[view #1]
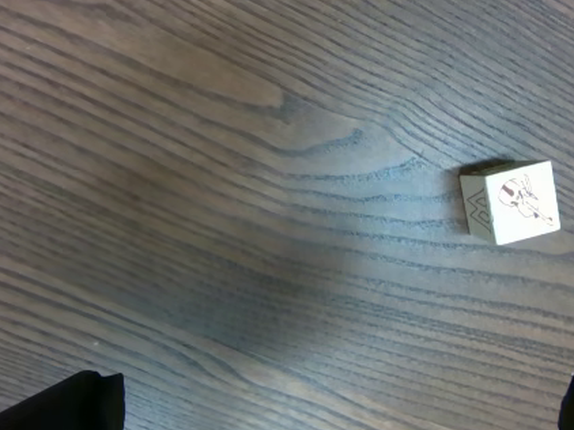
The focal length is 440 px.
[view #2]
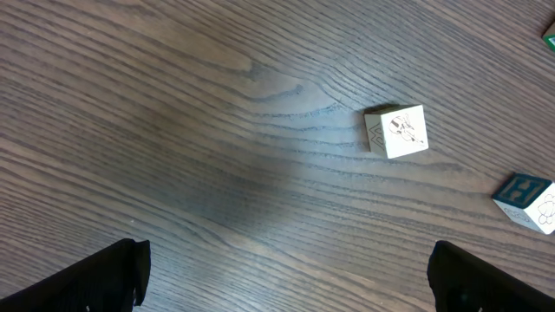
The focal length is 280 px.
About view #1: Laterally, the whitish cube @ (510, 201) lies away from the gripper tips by 8 centimetres right.
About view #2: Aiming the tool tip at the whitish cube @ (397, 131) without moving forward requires 8 centimetres right and 0 centimetres up.
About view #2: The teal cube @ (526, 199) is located 23 centimetres from the end effector's fingertips.
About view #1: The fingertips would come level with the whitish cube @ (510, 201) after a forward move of 11 centimetres.
